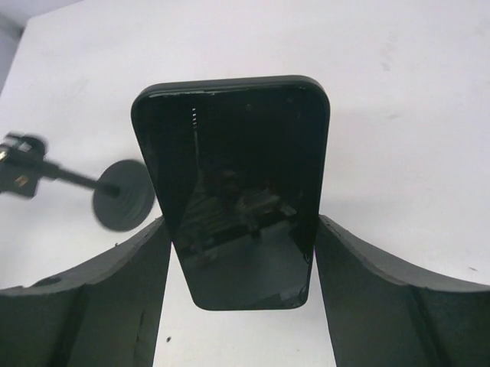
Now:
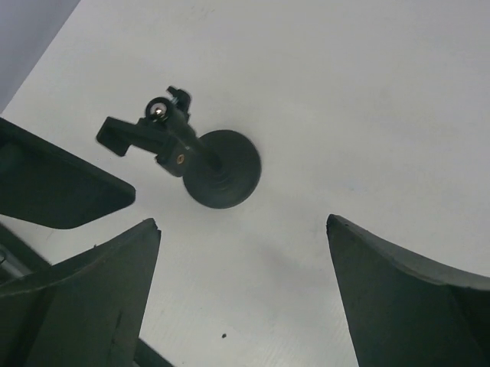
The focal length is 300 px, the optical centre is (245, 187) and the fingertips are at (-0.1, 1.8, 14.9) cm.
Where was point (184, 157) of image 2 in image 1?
[28, 179]
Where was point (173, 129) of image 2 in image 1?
[22, 164]
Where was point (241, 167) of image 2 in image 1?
[135, 186]
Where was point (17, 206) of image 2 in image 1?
out of view
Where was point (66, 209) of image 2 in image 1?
out of view
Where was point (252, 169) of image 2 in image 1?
[145, 183]
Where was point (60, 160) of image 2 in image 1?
out of view
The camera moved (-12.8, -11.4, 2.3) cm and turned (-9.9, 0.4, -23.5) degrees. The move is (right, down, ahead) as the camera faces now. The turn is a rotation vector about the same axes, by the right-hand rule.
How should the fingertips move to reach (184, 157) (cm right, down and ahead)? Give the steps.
In image 1: (28, 179)
Lens distortion: small
With the camera's turn undone = (28, 179) rotated by (9.9, -0.4, 23.5) degrees = (48, 36)
Parallax in x = 48 - 184 = -136 px
Pixels from centre = 48 - 245 = -197 px
Depth = (focal length * move right - pixels from centre * move ahead) / parallax = (300 * (-12.8) - (-197) * 2.3) / (-136) = (-3840 - (-453.1)) / (-136) = -3386.9 / (-136) = 24.9 cm
Right of the camera = (x - centre x) * depth / focal length = (184 - 245) * 24.9 / 300 = -5.1 cm
Down from the camera = (y - centre y) * depth / focal length = (157 - 187) * 24.9 / 300 = -2.5 cm
Offset = (right, down, depth) - fingertips = (-5.1, -2.5, 24.9) - (-0.1, 1.8, 14.9) = (-5.0, -4.3, 10.0) cm
If I closed now, would that point be between the fingertips? no
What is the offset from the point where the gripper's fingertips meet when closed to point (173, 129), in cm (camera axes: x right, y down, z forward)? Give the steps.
In image 1: (22, 164)
Lens distortion: small
With the camera's turn undone = (22, 164) rotated by (9.9, -0.4, 23.5) degrees = (46, 17)
Parallax in x = 46 - 173 = -127 px
Pixels from centre = 46 - 245 = -199 px
Depth = (focal length * move right - pixels from centre * move ahead) / parallax = (300 * (-12.8) - (-199) * 2.3) / (-127) = (-3840 - (-457.7)) / (-127) = -3382.3 / (-127) = 26.6 cm
Right of the camera = (x - centre x) * depth / focal length = (173 - 245) * 26.6 / 300 = -6.4 cm
Down from the camera = (y - centre y) * depth / focal length = (129 - 187) * 26.6 / 300 = -5.1 cm
Offset = (right, down, depth) - fingertips = (-6.4, -5.1, 26.6) - (-0.1, 1.8, 14.9) = (-6.3, -6.9, 11.7) cm
If I closed now, would that point be between the fingertips? no
